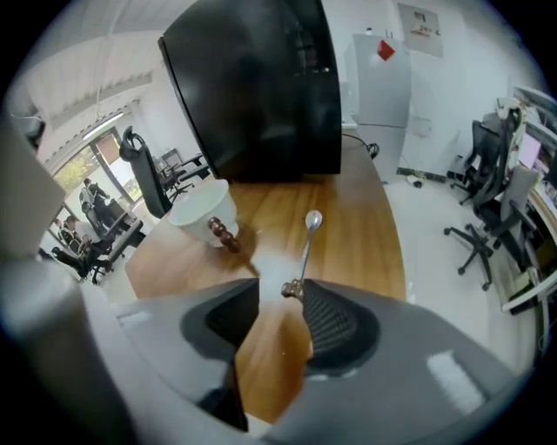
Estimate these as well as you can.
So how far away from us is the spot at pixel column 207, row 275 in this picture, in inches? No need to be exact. 7 in
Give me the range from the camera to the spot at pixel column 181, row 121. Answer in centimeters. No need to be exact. 206 cm
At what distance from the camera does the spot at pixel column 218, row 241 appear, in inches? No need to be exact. 8 in
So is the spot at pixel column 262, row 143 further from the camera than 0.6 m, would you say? no
